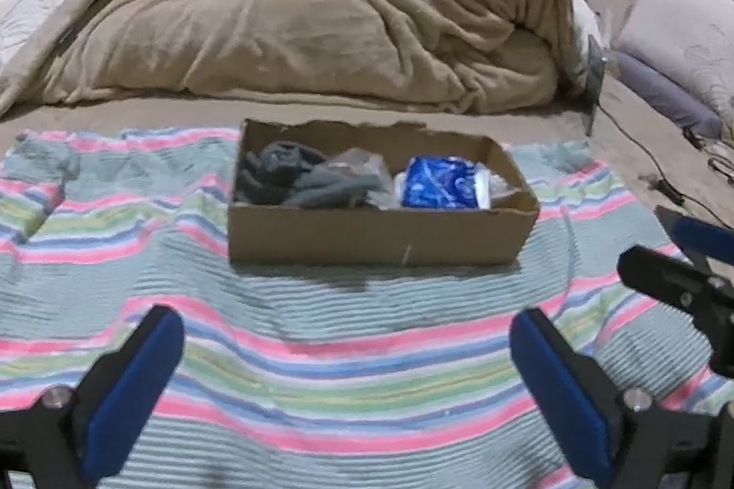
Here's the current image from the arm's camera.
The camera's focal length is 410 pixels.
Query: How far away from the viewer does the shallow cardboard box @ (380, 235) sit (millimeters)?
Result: ~311 mm
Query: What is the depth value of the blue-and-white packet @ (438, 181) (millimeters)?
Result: ~333 mm
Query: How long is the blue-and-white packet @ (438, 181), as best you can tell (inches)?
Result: ~3.3 in
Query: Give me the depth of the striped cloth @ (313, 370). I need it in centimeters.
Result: ~28.2 cm
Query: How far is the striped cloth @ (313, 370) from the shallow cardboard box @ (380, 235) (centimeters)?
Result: ~11.3 cm
